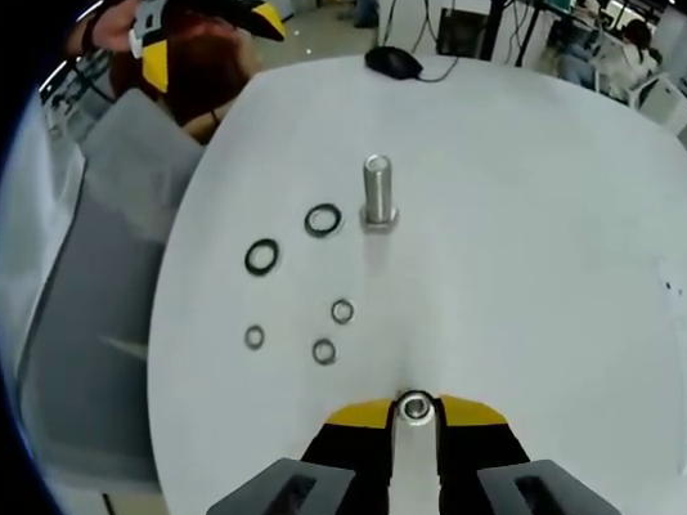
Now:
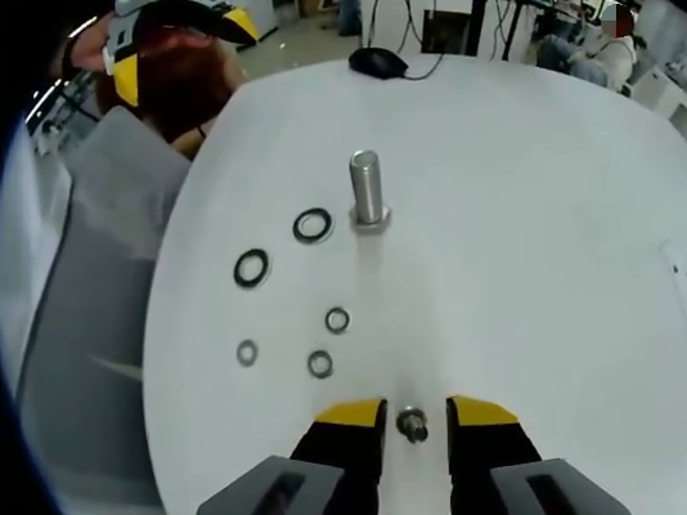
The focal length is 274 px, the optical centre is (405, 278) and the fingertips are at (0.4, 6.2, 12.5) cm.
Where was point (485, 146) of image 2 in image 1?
[493, 154]
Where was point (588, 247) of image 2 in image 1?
[584, 258]
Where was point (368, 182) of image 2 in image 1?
[380, 185]
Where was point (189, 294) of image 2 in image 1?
[198, 278]
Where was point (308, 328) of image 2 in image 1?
[314, 317]
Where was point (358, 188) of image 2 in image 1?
[369, 189]
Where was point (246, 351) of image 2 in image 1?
[254, 336]
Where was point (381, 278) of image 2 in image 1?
[386, 275]
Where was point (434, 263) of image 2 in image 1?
[436, 263]
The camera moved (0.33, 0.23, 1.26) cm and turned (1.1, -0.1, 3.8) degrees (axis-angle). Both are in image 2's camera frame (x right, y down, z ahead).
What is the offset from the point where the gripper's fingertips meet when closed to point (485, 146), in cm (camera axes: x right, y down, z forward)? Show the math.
In image 1: (493, 154)
Lens distortion: too large to triangulate
Estimated depth ≈ 26.3 cm
Right of the camera ≈ 8.7 cm
Down from the camera ≈ -14.4 cm
Offset = (right, down, depth) − fingertips = (8.7, -14.4, 26.3) − (0.4, 6.2, 12.5) = (8.3, -20.6, 13.8) cm
Between the fingers? no
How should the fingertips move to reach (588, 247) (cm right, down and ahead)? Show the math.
In image 1: (584, 258)
Lens distortion: too large to triangulate
Estimated depth ≈ 21.4 cm
Right of the camera ≈ 17.2 cm
Down from the camera ≈ -2.9 cm
Offset = (right, down, depth) − fingertips = (17.2, -2.9, 21.4) − (0.4, 6.2, 12.5) = (16.8, -9.1, 8.9) cm
Between the fingers? no
